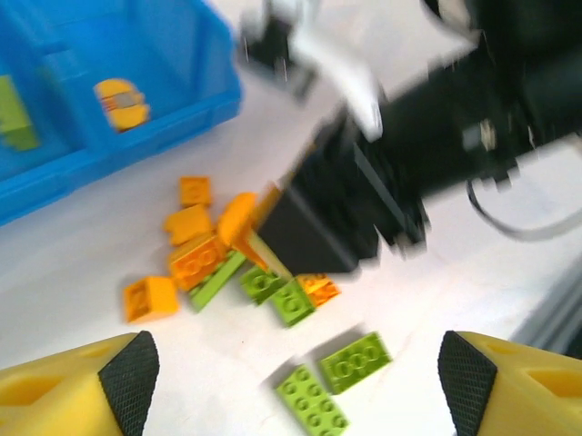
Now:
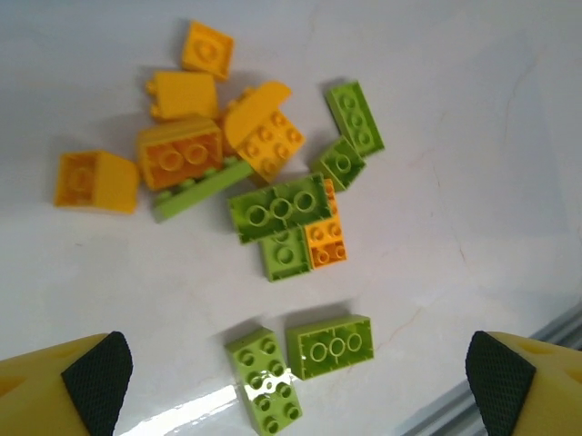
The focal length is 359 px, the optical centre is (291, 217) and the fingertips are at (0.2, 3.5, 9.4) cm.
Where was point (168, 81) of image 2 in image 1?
[176, 218]
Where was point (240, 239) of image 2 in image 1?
[255, 304]
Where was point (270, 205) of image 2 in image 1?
[267, 272]
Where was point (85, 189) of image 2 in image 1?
[144, 305]
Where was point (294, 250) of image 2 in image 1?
[298, 299]
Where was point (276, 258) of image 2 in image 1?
[287, 309]
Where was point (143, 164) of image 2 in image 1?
[176, 276]
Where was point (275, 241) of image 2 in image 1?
[282, 298]
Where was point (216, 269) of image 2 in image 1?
[246, 332]
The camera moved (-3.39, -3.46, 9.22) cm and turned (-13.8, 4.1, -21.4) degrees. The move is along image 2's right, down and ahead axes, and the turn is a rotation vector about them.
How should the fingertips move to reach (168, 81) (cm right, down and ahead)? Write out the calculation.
Same point in image 1: (176, 218)
Lens distortion: small
With the camera's turn undone = (176, 218) rotated by (13.8, -4.1, 21.4) degrees = (167, 80)
Disparity in x = 167 - 168 = -1 px, too small to triangulate
Depth by eye ≈ 22.7 cm
Right of the camera = (x - centre x) × depth / focal length = (168 - 291) × 22.7 / 359 = -7.8 cm
Down from the camera = (y - centre y) × depth / focal length = (81 - 217) × 22.7 / 359 = -8.6 cm
From the fingertips = (right, down, depth) - fingertips = (-7.8, -8.6, 22.7) - (0.2, 3.5, 9.4) = (-8.0, -12.1, 13.3) cm
Is that point where the fingertips would close? no
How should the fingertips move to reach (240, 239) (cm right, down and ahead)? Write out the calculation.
Same point in image 1: (255, 304)
Lens distortion: small
With the camera's turn undone = (255, 304) rotated by (13.8, -4.1, 21.4) degrees = (217, 195)
Disparity in y = 195 - 239 = -44 px
Pixels from centre = 195 - 217 = -22 px
Depth = (focal length × move down - pixels from centre × move ahead) / disparity = (359 × (-3.46) - (-22) × 9.22) / (-44) = (-1242.14 - (-202.84)) / (-44) = -1039.3 / (-44) = 23.6 cm
Right of the camera = (x - centre x) × depth / focal length = (240 - 291) × 23.6 / 359 = -3.4 cm
Down from the camera = (y - centre y) × depth / focal length = (239 - 217) × 23.6 / 359 = 1.4 cm
From the fingertips = (right, down, depth) - fingertips = (-3.4, 1.4, 23.6) - (0.2, 3.5, 9.4) = (-3.6, -2.1, 14.2) cm
Is that point where the fingertips would close? no
